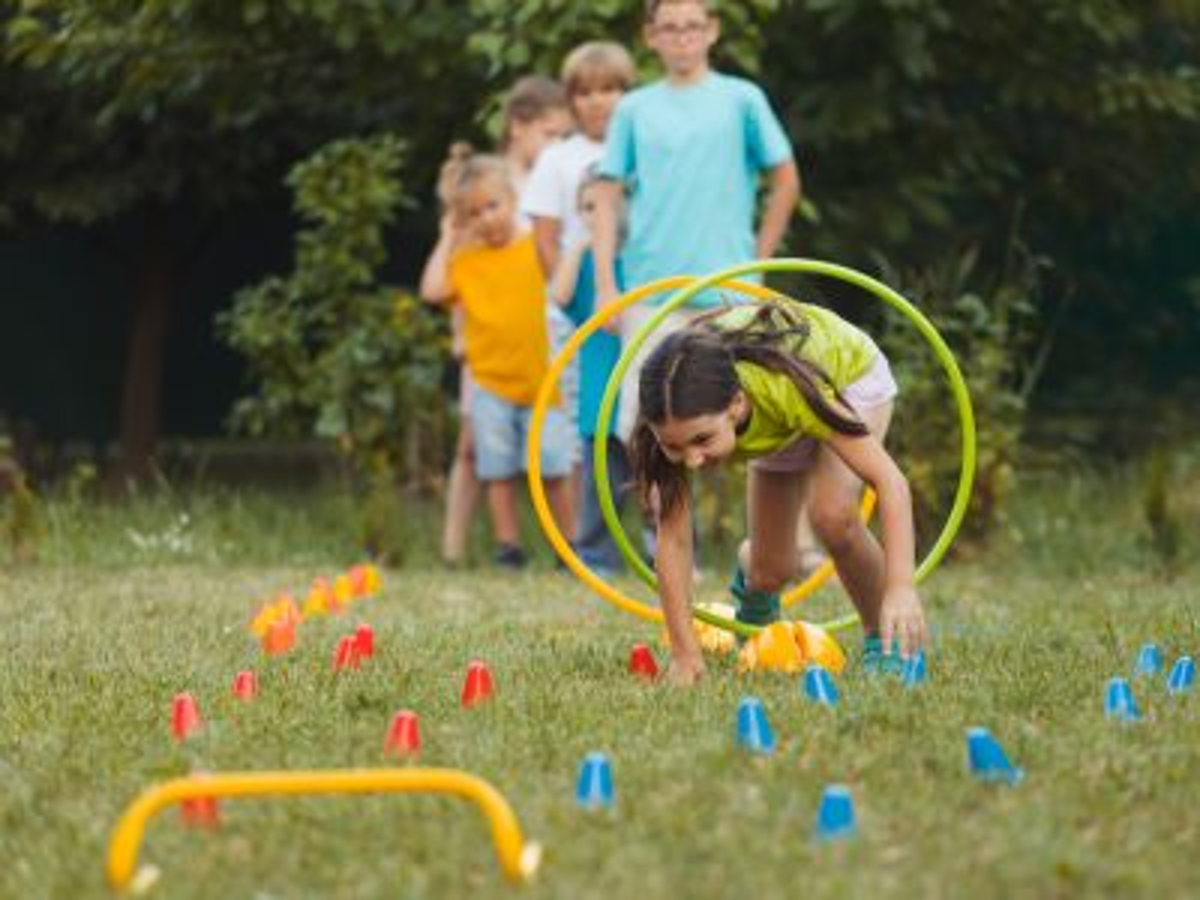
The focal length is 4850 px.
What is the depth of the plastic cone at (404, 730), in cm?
857.8
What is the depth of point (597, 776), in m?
7.625
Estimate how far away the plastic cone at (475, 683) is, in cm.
988.3
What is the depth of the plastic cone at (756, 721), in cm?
847.7
